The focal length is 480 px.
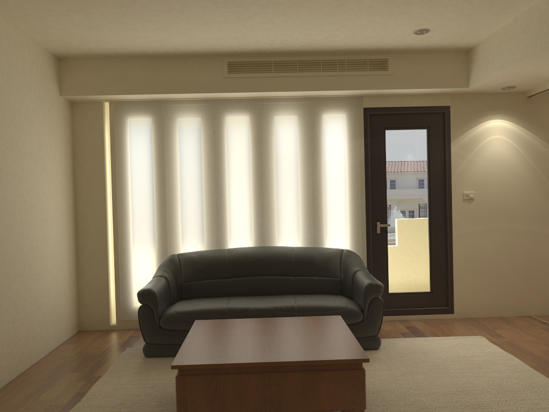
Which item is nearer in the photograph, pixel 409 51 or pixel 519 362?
pixel 519 362

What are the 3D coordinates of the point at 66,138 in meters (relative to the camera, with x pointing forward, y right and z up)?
(5.22, -2.28, 0.74)

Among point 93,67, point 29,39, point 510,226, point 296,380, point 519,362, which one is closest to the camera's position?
point 296,380

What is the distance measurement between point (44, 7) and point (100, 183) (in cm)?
213

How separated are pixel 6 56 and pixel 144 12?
1247 millimetres

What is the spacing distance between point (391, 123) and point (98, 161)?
11.1 feet

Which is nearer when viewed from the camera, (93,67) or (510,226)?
(93,67)

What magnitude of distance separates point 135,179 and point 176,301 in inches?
57.6

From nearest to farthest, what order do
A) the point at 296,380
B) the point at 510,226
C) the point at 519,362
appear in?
the point at 296,380 → the point at 519,362 → the point at 510,226

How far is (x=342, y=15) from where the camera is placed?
4.07 m

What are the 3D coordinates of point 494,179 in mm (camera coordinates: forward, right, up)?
(5523, 2557, 308)

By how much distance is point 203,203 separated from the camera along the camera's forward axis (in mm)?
5417

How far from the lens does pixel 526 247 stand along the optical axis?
5550 mm

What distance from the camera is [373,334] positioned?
14.7ft

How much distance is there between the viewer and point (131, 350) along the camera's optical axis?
465 cm

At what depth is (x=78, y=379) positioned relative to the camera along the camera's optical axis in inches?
155

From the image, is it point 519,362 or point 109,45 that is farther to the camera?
point 109,45

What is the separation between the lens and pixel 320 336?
3.34m

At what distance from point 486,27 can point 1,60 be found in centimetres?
430

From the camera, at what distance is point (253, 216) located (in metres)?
5.43

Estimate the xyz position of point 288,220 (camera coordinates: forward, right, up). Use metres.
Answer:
(5.45, 0.16, -0.17)

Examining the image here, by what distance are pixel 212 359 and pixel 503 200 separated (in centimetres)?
414

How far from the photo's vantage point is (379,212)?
18.1 ft
